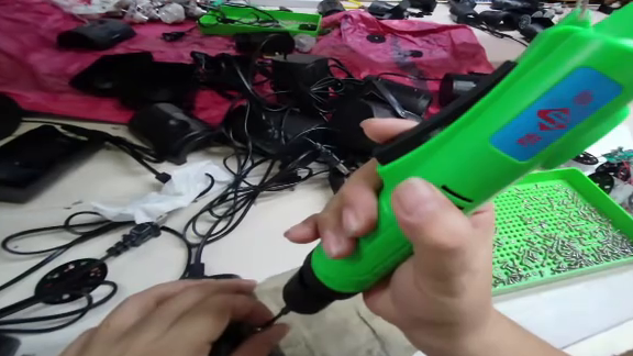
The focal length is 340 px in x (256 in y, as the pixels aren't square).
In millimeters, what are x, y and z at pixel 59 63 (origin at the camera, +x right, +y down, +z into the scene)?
(-403, -247, 619)

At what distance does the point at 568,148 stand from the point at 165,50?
757 mm

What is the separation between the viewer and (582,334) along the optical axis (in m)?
0.287

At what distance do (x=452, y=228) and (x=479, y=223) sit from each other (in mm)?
44

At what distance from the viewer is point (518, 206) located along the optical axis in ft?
1.239

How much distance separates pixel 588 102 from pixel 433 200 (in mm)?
61

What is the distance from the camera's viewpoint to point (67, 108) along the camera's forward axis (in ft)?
1.734

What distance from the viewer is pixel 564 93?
8.1cm

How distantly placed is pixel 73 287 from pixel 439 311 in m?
0.329

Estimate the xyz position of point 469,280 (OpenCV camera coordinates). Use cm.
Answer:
(5.5, 4.9, 12.5)

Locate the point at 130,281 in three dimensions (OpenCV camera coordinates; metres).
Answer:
(-0.151, 0.111, 0.352)

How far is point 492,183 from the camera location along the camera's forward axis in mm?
110

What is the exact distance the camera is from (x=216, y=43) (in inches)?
28.43

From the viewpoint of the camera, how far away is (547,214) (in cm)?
37.0

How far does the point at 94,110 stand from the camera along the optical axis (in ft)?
1.739

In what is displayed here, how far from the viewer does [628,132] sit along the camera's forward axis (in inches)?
20.07

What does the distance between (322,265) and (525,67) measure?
0.130 metres
